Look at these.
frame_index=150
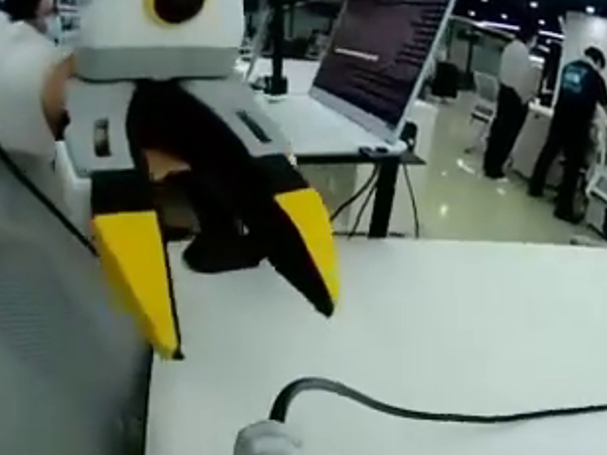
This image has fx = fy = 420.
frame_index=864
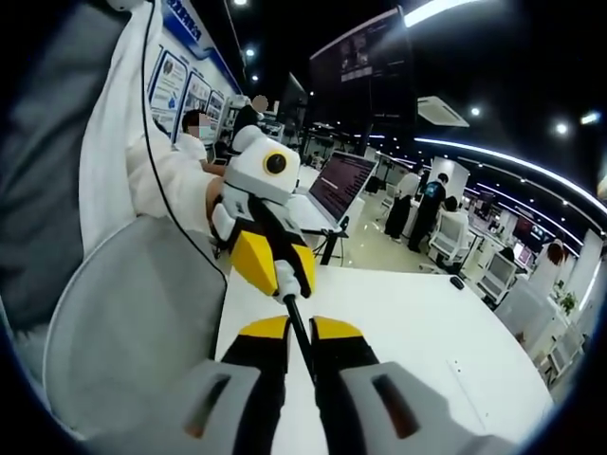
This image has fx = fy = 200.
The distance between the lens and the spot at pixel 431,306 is 593 millimetres.
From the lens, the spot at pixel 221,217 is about 159 millimetres away.
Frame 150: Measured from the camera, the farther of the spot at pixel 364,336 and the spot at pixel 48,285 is the spot at pixel 364,336.
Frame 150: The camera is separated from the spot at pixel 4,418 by 179 millimetres.
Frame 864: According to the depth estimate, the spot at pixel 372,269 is 2340 millimetres from the camera.
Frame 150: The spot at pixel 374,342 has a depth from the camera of 416 millimetres.
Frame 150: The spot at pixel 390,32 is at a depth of 568 millimetres.
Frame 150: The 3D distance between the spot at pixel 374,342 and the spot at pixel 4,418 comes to 347 millimetres.
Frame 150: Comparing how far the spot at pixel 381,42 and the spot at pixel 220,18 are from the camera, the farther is the spot at pixel 381,42.
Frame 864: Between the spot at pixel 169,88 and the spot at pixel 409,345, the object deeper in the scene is the spot at pixel 169,88.
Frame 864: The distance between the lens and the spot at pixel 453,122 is 2223 millimetres.
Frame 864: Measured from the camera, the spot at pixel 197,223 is 249 millimetres away.
